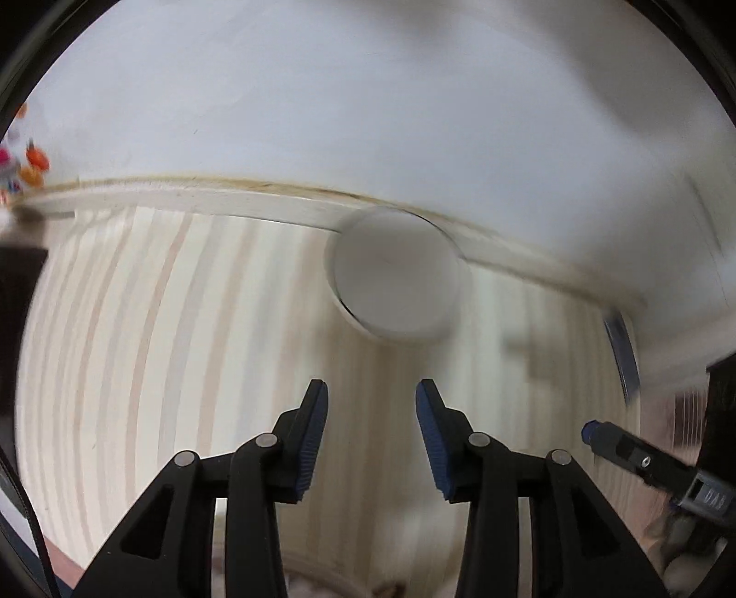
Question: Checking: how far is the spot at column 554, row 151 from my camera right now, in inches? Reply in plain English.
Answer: It's 6.3 in away.

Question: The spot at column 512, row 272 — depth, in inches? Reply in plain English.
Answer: Around 12.6 in.

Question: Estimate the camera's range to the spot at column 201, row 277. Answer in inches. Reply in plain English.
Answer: I'd say 9.3 in.

